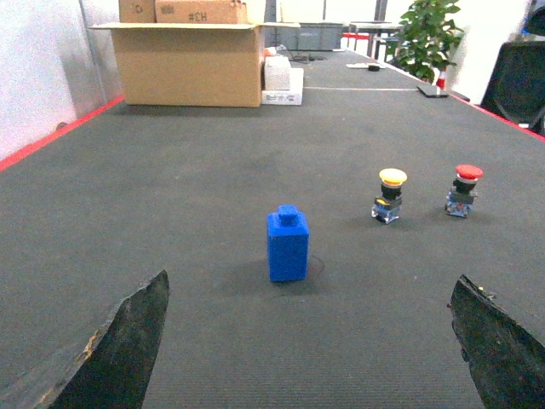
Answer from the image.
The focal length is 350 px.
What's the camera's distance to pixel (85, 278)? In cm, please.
Maybe 43.3 cm.
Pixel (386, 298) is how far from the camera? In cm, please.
The camera is 40.4 cm from pixel (386, 298).
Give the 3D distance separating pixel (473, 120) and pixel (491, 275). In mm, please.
Around 810 mm, point to point.
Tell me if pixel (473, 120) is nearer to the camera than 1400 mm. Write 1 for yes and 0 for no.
1
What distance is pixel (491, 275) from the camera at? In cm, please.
Looks like 44.0 cm.
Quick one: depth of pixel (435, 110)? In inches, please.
Close to 46.3 in.
